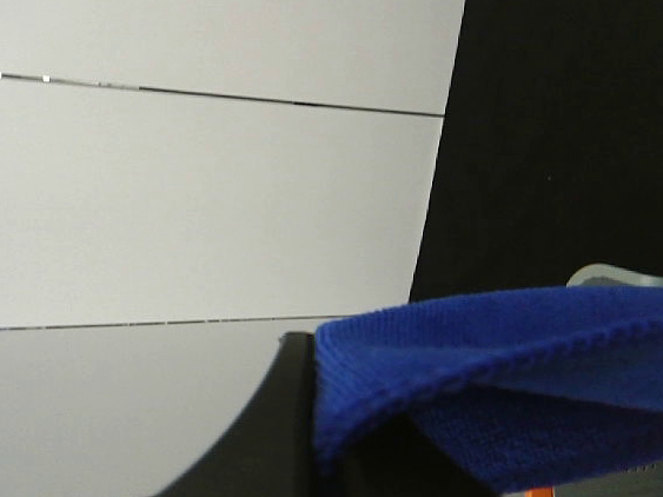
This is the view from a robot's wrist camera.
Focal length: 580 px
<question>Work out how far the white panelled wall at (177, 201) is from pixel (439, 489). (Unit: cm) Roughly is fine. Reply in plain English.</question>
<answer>Going straight from the white panelled wall at (177, 201) to pixel (439, 489) covers 67 centimetres.</answer>
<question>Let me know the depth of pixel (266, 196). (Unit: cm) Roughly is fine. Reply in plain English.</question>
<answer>The depth of pixel (266, 196) is 74 centimetres.</answer>
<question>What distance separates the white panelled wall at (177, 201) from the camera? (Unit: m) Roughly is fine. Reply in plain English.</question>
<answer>The white panelled wall at (177, 201) lies at roughly 0.71 metres from the camera.</answer>
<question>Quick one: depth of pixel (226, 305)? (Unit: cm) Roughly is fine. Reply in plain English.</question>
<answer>The estimated depth of pixel (226, 305) from the camera is 79 centimetres.</answer>
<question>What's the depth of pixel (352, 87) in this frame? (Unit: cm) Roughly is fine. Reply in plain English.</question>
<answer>Measured from the camera, pixel (352, 87) is 72 centimetres away.</answer>
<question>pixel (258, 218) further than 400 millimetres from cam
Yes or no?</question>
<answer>yes</answer>
